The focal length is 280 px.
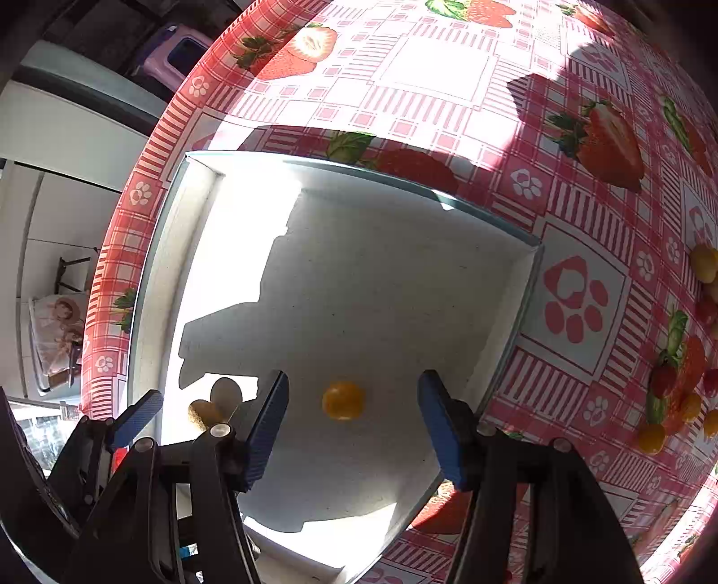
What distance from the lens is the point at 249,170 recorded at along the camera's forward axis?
143 mm

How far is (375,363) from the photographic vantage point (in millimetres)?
137

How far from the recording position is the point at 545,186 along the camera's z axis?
4.50 inches

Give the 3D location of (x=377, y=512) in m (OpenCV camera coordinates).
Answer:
(0.015, 0.126, 0.135)

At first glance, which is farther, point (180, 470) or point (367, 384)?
point (367, 384)

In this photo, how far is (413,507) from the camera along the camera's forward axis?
0.10m

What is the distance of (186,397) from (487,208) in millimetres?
235

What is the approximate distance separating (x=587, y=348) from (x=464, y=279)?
8.2 cm

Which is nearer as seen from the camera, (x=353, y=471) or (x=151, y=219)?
(x=353, y=471)

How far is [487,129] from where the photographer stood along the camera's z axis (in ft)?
0.40

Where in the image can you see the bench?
[448,67]

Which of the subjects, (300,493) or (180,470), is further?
(300,493)

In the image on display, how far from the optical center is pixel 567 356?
0.364 ft

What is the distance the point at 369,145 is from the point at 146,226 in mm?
174

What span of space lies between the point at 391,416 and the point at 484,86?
210 mm

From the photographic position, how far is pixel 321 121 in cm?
15.2

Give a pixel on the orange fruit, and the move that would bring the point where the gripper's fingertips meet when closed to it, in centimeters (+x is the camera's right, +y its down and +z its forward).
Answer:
(343, 399), offset (-0.5, 0.7, -0.4)

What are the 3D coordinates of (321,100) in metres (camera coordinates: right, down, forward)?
(-0.022, -0.143, 0.152)

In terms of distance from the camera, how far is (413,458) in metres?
0.13
